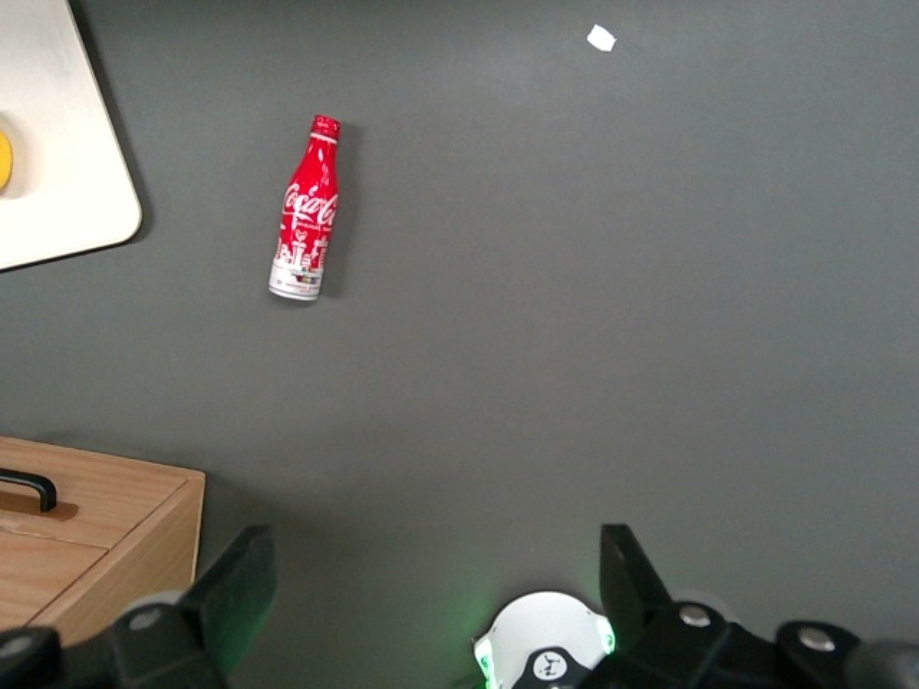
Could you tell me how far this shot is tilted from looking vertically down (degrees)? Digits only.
12
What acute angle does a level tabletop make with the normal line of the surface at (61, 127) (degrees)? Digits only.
88
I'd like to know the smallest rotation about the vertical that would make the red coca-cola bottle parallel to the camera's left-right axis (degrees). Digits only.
75
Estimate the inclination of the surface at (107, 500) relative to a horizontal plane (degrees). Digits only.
85
